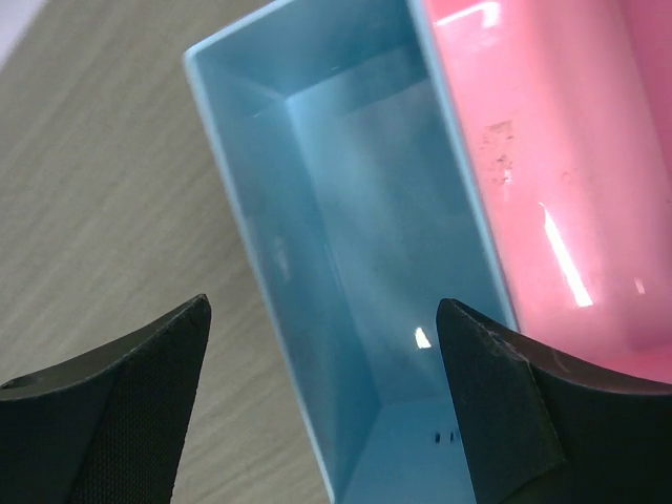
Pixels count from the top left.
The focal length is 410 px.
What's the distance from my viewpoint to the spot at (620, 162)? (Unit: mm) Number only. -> 156
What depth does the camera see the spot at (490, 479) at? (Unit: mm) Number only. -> 104
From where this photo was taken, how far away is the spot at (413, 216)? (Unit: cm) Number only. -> 18.7
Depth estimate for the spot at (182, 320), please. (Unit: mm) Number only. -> 120
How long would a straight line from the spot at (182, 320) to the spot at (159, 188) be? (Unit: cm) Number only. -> 13.0
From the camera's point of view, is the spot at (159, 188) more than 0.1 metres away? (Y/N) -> Y
